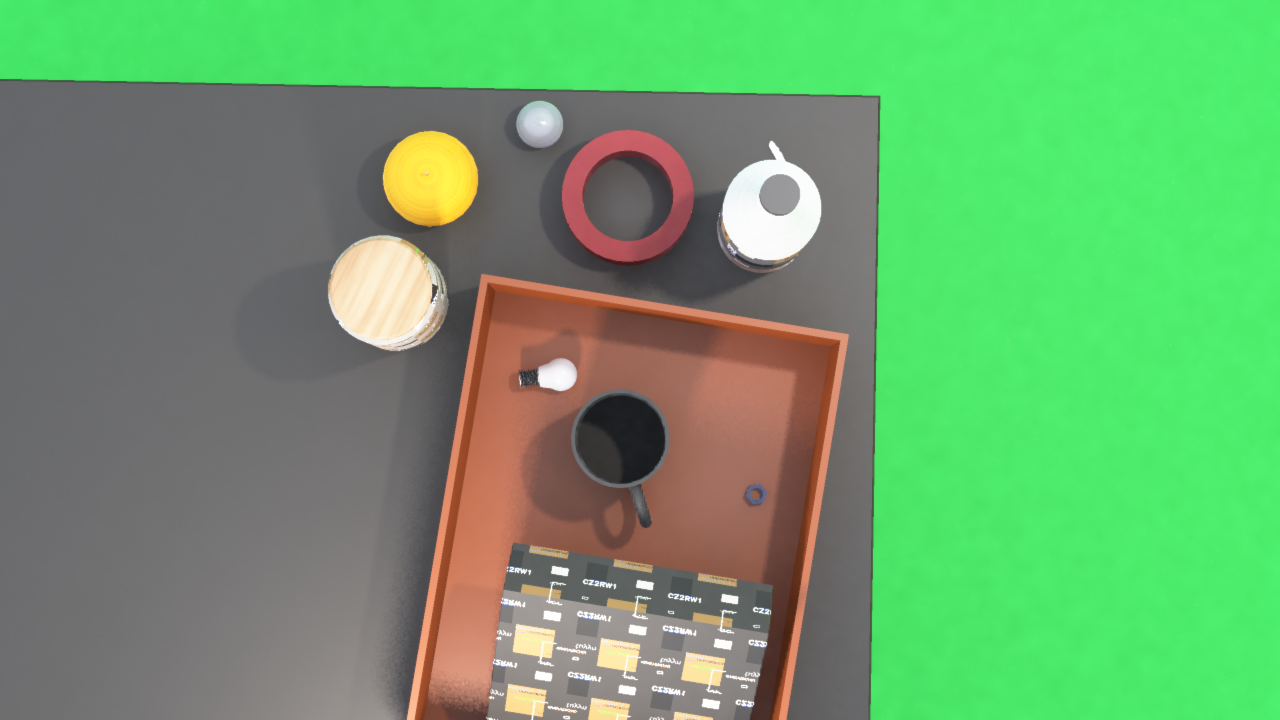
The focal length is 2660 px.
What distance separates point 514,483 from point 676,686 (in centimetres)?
23.6

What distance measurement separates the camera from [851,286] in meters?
2.268

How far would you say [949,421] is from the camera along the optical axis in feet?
9.513

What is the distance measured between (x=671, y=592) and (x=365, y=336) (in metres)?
0.317

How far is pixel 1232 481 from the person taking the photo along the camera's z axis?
2.897m

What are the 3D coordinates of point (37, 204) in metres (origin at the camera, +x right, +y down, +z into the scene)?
(-0.513, -0.132, 2.270)

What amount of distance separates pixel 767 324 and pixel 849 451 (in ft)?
0.573

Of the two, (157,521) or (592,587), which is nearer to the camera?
(592,587)

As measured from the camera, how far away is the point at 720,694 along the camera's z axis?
214.9 centimetres

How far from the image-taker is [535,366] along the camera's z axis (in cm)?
226.2

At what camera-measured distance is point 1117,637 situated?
113.84 inches

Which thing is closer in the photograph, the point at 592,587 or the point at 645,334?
the point at 592,587

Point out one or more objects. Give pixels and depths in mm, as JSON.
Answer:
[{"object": "ball", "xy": [539, 124], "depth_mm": 2233}]

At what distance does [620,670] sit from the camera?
214.5 centimetres

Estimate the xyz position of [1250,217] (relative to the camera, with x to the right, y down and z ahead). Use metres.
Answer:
(0.666, -0.155, 2.908)

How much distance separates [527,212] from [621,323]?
0.124 m

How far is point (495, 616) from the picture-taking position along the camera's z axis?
2.255m

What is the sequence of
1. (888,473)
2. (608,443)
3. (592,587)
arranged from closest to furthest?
1. (592,587)
2. (608,443)
3. (888,473)
